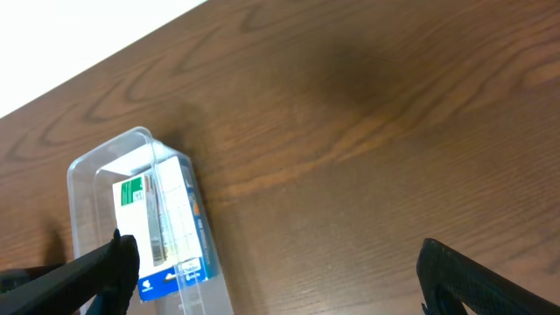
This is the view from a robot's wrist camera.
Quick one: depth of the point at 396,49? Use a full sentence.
Measured from the camera, the point at 396,49 is 36.6 cm away.
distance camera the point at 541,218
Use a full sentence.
The camera sees the point at 541,218 at a depth of 28.2 cm.
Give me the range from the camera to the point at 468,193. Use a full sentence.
The photo places the point at 468,193 at a depth of 30.6 cm.
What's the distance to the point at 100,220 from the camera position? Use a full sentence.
From the viewpoint of this photo, the point at 100,220 is 37.2 cm away.
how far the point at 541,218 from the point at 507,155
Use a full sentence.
The point at 507,155 lies at a distance from the point at 541,218 of about 6.9 cm.
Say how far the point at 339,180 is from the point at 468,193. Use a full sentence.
Measured in 3D, the distance from the point at 339,180 to the point at 468,193 is 13.9 cm.
